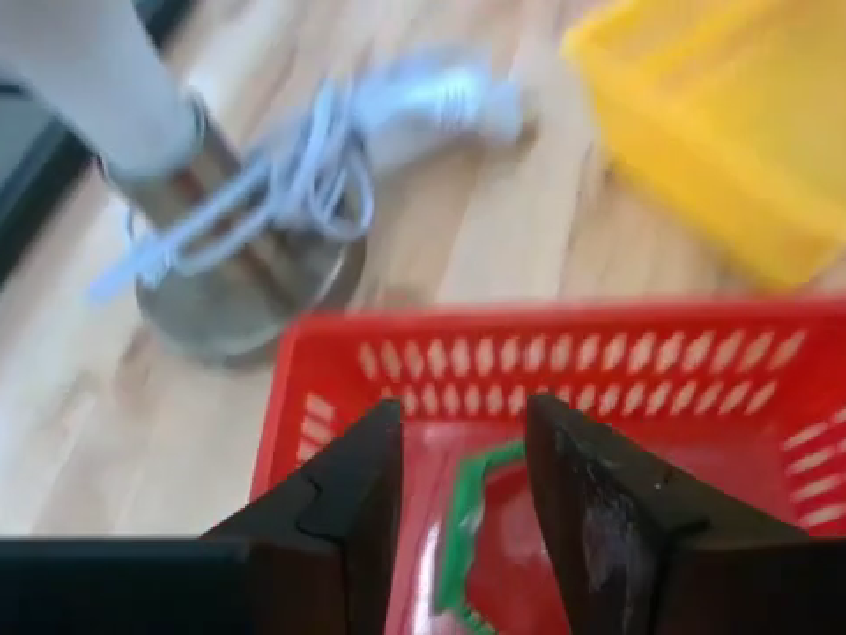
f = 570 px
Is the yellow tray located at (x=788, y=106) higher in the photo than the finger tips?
Yes.
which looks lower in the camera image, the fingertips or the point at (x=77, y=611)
In the camera image, the point at (x=77, y=611) appears lower than the fingertips.
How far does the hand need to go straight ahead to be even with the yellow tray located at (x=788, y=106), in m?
0.142 m ahead.
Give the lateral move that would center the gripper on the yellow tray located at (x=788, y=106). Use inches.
Roughly 5.3 in right.
